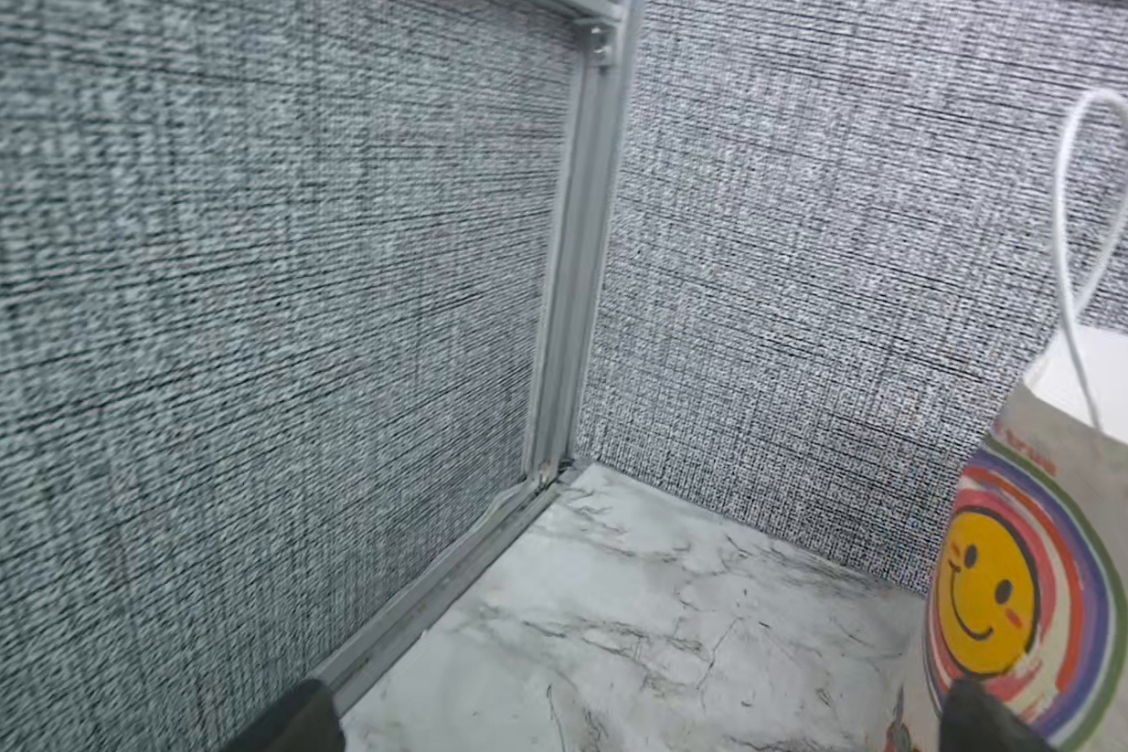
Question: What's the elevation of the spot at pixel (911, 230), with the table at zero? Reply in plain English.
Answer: Its height is 10.4 in.

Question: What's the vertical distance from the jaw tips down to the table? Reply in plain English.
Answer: I'd estimate 9.3 in.

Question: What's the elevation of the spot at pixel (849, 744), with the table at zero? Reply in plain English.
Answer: It's 0.0 in up.

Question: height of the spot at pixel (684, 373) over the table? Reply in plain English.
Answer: Its height is 3.8 in.

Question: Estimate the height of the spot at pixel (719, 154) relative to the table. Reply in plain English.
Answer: Its height is 11.2 in.

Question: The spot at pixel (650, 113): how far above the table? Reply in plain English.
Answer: It's 12.0 in up.

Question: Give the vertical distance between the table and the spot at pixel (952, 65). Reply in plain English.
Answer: It's 14.8 in up.

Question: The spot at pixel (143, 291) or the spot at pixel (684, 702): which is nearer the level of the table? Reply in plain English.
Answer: The spot at pixel (684, 702) is lower.

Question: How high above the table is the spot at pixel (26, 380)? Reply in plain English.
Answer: Its height is 7.3 in.

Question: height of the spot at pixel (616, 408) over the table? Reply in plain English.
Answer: It's 1.7 in up.

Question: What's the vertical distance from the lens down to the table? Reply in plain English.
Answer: The camera is at 12.5 in.

